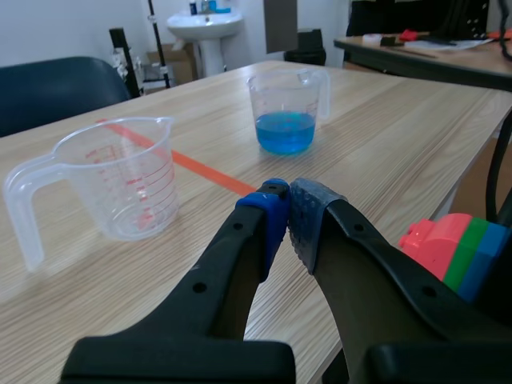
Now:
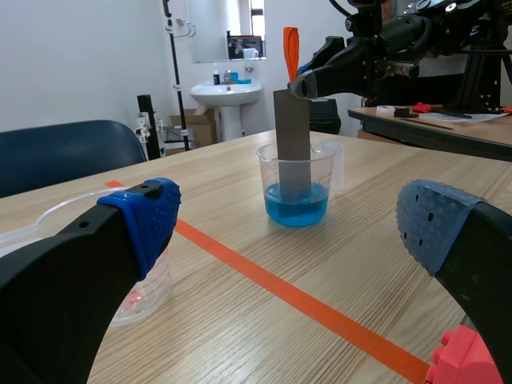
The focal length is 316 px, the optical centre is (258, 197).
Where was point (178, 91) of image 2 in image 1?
[154, 23]
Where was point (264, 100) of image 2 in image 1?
[245, 32]
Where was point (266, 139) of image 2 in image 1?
[251, 73]
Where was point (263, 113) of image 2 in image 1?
[245, 46]
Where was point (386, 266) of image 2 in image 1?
[366, 183]
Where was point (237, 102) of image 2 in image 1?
[217, 35]
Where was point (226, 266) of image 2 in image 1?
[224, 189]
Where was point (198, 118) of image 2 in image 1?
[176, 54]
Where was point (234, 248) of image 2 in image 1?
[231, 174]
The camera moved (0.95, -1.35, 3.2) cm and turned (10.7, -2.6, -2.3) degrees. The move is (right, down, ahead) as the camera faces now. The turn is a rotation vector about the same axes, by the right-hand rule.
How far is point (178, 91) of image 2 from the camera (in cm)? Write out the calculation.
Same point in image 1: (154, 23)
Lens distortion: small
Without the rotation = (154, 23) rotated by (-10.7, 2.6, 2.3) degrees = (182, 92)
Disparity in x = 182 - 178 = 4 px, too small to triangulate
Depth ≈ 176.4 cm
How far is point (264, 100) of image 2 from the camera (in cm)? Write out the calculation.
Same point in image 1: (245, 32)
Lens distortion: small
Without the rotation = (245, 32) rotated by (-10.7, 2.6, 2.3) degrees = (265, 101)
Disparity in x = 265 - 264 = 1 px, too small to triangulate
Depth ≈ 254.7 cm
